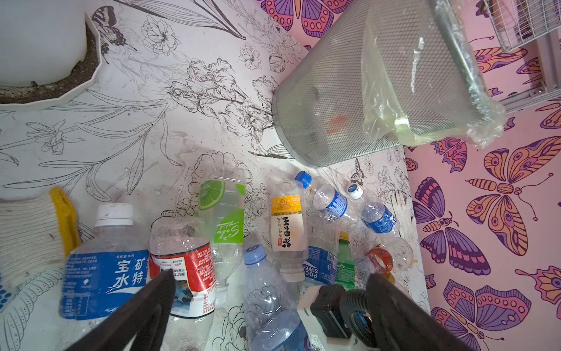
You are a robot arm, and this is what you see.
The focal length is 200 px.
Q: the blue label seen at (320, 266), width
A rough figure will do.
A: Best guess: 5 centimeters.
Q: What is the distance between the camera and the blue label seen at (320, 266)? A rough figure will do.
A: About 32 centimeters from the camera.
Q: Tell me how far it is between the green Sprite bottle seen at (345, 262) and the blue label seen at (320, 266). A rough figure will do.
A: That's roughly 8 centimeters.
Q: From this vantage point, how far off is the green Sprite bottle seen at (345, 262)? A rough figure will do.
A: 37 centimeters.
